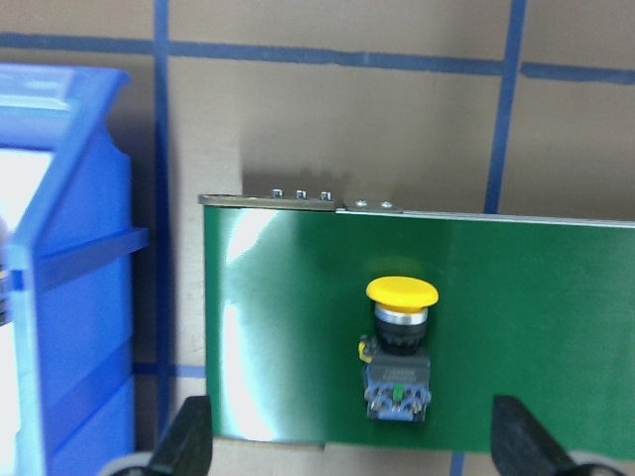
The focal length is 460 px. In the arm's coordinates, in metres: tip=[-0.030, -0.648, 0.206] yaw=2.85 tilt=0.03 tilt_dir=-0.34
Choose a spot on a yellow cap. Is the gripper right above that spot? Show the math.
Yellow cap: pixel (404, 295)
Where the gripper would land: (347, 312)
Offset right in the image ~ 0.031 m
Offset up in the image ~ 0.014 m
Image right, in the arm's axes = (cos(yaw), sin(yaw)) = (cos(2.85), sin(2.85)) = (-0.958, 0.287)
Image up, in the arm's axes = (-sin(yaw), cos(yaw)) = (-0.287, -0.958)
Move = offset right * image right + offset up * image up = 0.031 * (-0.958, 0.287) + 0.014 * (-0.287, -0.958) = (-0.034, -0.005) m
New position = tip + move = (-0.030, -0.648) + (-0.034, -0.005) = (-0.064, -0.653) m
Distance to move = sqrt((-0.034)**2 + (-0.005)**2) = 0.034 m
Lined up (within 0.02 m)? 0.034 >= 0.02, so no
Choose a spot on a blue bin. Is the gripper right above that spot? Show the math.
Blue bin: pixel (69, 247)
Where the gripper would land: (347, 312)
Offset right in the image ~ -0.150 m
Offset up in the image ~ 0.046 m
Image right, in the arm's axes = (cos(yaw), sin(yaw)) = (cos(2.85), sin(2.85)) = (-0.958, 0.287)
Image up, in the arm's axes = (-sin(yaw), cos(yaw)) = (-0.287, -0.958)
Move = offset right * image right + offset up * image up = -0.150 * (-0.958, 0.287) + 0.046 * (-0.287, -0.958) = (0.130, -0.087) m
New position = tip + move = (-0.030, -0.648) + (0.130, -0.087) = (0.100, -0.735) m
Distance to move = sqrt(0.130**2 + (-0.087)**2) = 0.156 m
Lined up (within 0.02 m)? 0.156 >= 0.02, so no
